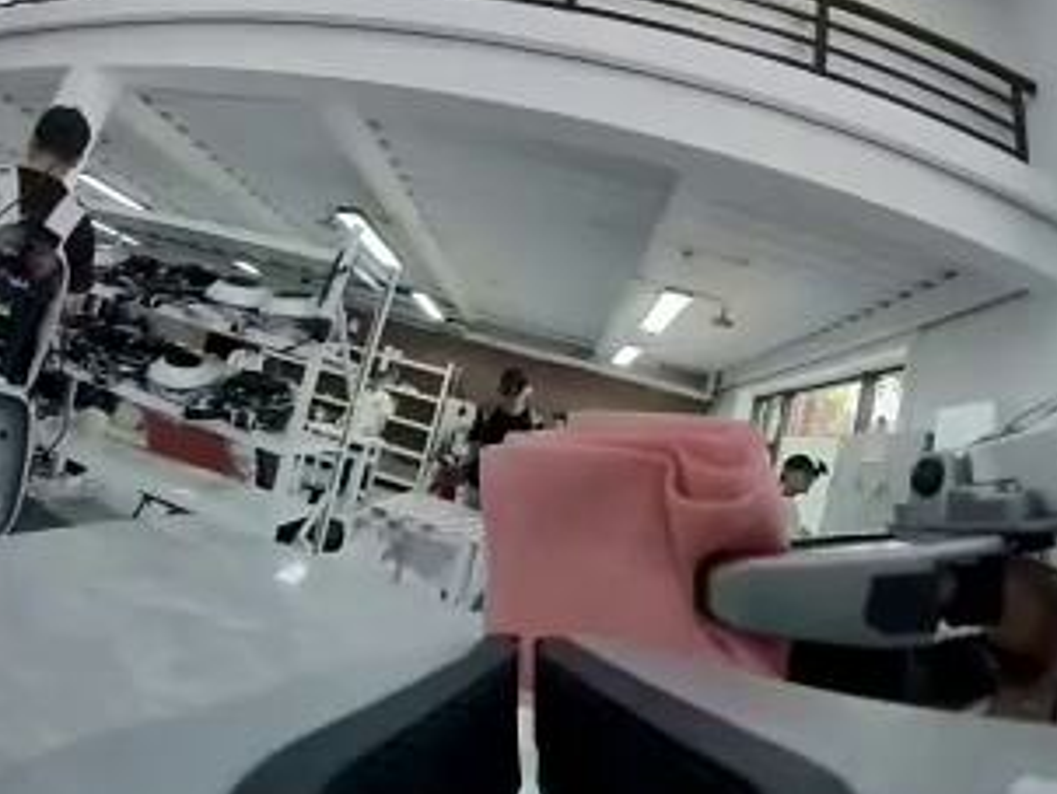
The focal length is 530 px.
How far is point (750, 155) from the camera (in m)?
2.023
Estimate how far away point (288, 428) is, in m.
2.220
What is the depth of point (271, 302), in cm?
227.3
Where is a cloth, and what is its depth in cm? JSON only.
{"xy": [610, 536], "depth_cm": 17.4}
